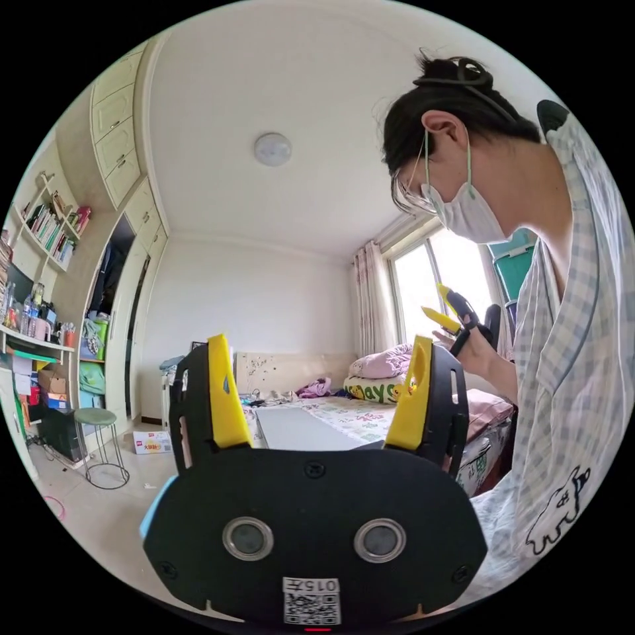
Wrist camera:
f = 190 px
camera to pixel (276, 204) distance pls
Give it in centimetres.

I'd say 236.1 centimetres.

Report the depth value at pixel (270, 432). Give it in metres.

Pixel (270, 432) sits about 1.254 metres away.

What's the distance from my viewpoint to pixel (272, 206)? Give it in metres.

Looks like 2.391 metres.

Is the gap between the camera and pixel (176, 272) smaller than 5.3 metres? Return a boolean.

True

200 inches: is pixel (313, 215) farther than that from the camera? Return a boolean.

False

